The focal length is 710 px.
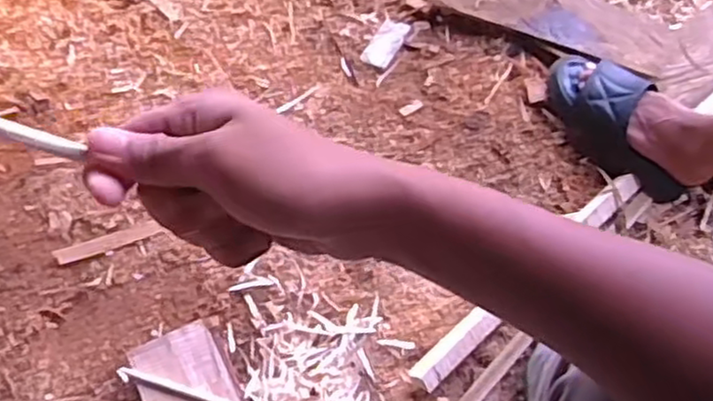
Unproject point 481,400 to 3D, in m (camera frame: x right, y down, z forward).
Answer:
(0.151, 0.241, 0.828)

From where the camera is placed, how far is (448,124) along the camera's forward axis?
104.0 centimetres

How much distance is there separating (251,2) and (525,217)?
3.110 ft

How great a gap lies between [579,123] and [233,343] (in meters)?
0.554

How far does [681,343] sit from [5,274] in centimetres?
89.7

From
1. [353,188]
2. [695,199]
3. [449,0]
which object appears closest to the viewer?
[353,188]

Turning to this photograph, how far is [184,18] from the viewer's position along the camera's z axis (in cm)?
117.1

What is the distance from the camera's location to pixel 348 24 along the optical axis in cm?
117.2

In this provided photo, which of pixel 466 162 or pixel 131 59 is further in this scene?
pixel 131 59

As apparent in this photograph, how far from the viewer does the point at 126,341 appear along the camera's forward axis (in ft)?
3.025

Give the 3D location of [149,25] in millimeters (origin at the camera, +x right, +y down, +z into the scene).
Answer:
(-297, -258, 1159)

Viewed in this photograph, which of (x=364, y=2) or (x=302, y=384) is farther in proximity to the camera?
(x=364, y=2)

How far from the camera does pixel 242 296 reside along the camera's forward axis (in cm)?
93.5

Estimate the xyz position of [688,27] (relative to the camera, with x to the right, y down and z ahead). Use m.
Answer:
(0.567, -0.298, 1.146)

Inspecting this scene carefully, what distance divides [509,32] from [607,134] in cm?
25.4

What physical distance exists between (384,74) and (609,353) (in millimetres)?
845

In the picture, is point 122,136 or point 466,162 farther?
point 466,162

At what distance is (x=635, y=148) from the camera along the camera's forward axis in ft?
3.165

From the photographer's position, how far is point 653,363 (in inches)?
12.36

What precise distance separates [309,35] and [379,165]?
0.861 metres

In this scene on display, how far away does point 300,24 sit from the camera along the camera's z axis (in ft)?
3.841

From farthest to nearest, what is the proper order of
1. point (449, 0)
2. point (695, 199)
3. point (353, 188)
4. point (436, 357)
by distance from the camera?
point (449, 0) > point (695, 199) > point (436, 357) > point (353, 188)

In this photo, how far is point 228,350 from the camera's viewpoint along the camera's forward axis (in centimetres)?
90.0
